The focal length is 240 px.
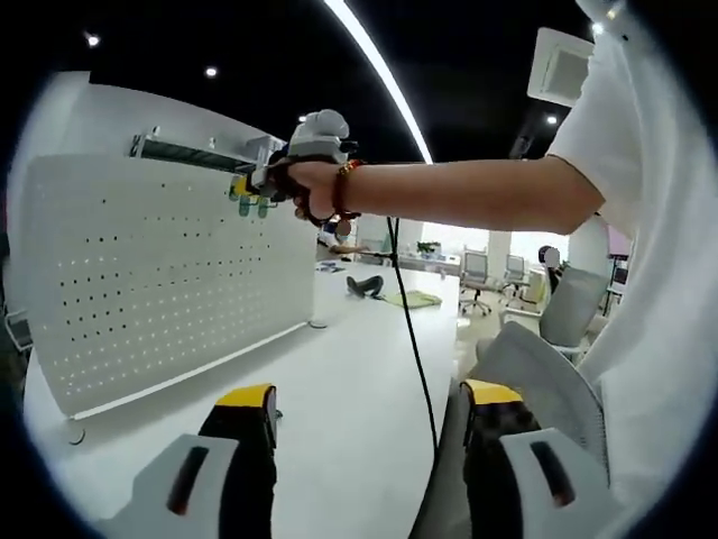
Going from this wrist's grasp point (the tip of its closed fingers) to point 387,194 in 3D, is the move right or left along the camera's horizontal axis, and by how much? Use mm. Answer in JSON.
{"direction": "right", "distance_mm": 24}

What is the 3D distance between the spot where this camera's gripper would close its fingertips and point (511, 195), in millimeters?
183

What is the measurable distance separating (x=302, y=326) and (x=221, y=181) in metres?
0.450

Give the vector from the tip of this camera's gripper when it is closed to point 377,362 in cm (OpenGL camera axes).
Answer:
(3.1, -14.2, -37.8)

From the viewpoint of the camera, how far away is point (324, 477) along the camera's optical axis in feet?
0.656

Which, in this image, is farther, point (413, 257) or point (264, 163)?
point (413, 257)

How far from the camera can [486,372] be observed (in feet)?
1.061

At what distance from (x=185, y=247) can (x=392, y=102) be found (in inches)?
138.96

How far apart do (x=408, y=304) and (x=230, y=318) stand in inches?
27.64

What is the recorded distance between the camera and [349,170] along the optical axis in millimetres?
231

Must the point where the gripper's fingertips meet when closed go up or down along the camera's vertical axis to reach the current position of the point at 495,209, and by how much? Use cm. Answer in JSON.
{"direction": "up", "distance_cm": 10.9}

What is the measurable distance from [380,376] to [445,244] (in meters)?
5.405

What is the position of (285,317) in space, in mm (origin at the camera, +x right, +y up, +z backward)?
(-206, -109, -588)

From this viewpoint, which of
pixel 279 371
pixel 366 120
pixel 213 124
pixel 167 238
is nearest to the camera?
pixel 167 238

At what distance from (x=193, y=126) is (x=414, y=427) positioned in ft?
11.002

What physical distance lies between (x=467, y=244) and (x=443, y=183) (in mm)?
5626

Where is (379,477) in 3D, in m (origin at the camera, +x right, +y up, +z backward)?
(0.018, -0.242, -0.207)

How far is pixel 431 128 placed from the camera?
337.4 cm

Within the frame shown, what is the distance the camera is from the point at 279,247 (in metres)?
0.531

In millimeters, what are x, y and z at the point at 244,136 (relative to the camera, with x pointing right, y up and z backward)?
(-1750, 2009, -2689)

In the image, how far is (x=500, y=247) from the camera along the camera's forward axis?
16.486 ft

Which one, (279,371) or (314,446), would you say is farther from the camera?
(279,371)

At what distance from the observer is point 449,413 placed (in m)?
0.352

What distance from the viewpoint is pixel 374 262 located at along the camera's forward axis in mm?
2581

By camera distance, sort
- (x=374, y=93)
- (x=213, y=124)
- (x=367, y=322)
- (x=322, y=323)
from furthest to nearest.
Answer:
(x=374, y=93) > (x=213, y=124) > (x=367, y=322) > (x=322, y=323)

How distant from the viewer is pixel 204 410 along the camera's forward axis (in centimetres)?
25.9

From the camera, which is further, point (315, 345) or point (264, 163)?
point (264, 163)
